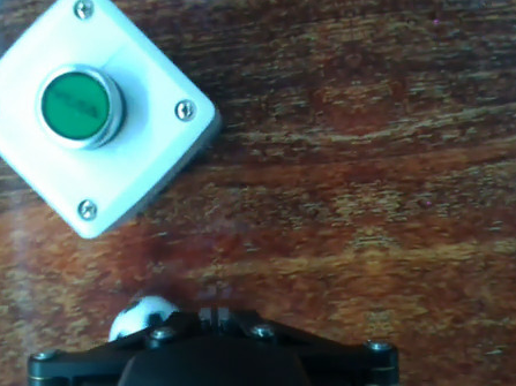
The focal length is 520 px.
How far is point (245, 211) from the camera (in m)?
0.27
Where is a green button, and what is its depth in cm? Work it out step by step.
Pixel: (74, 96)
Opposite edges: (42, 106), (109, 106)
Size in the image = 109 - 42 = 67 px
Physical size ≈ 2.3 cm
Depth = focal length * physical size / size in the image = 520 * 2.3 / 67 = 17.9 cm
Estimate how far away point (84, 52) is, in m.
0.19
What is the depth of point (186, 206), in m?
0.27
